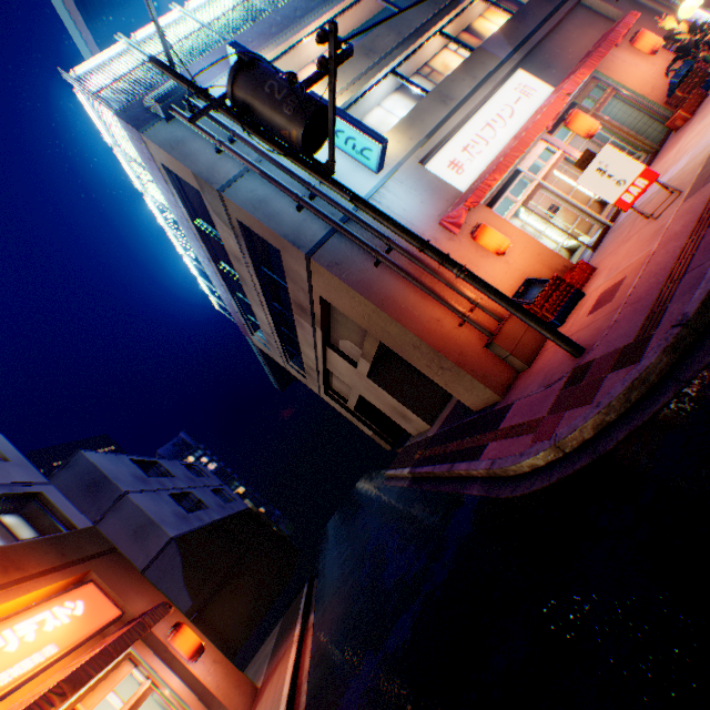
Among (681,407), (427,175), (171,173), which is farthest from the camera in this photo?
(171,173)

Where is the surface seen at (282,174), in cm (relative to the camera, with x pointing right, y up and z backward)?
(-197, 488, -962)

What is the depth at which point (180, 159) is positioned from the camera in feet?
31.3

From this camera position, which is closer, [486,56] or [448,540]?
[448,540]

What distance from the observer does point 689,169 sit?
731 centimetres

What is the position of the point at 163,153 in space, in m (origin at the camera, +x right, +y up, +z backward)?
(-5.23, 5.51, -9.71)

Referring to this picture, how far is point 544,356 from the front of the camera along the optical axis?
7414mm

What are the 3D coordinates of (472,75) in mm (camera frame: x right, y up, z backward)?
(3784, 9020, -11477)

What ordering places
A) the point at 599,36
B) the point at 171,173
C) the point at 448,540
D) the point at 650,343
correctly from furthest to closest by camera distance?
the point at 599,36
the point at 171,173
the point at 448,540
the point at 650,343

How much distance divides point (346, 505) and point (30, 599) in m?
19.1

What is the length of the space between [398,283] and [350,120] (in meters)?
4.49

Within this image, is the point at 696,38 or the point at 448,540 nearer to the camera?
the point at 448,540

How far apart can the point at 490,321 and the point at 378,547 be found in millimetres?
6690

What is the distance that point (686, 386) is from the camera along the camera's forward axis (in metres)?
3.52

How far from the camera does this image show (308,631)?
1009cm

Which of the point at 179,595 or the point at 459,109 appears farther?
the point at 179,595

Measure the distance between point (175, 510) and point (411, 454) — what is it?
12858 mm

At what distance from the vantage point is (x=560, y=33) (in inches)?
512

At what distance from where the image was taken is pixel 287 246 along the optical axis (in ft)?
30.0

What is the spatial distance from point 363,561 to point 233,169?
11.4 metres

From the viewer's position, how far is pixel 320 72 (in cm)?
474

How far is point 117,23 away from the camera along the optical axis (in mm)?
19172

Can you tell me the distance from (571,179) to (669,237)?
8818 mm
